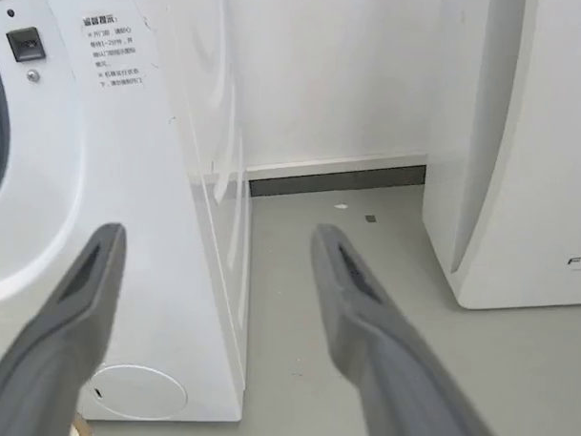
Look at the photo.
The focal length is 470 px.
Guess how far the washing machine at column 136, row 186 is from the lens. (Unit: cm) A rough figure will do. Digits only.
36
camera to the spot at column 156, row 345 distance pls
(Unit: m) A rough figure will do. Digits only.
0.48
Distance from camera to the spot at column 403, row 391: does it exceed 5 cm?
Yes
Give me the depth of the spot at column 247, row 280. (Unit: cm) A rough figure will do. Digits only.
78
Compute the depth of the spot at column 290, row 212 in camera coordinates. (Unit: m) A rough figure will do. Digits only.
0.97
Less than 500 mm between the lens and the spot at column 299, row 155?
No
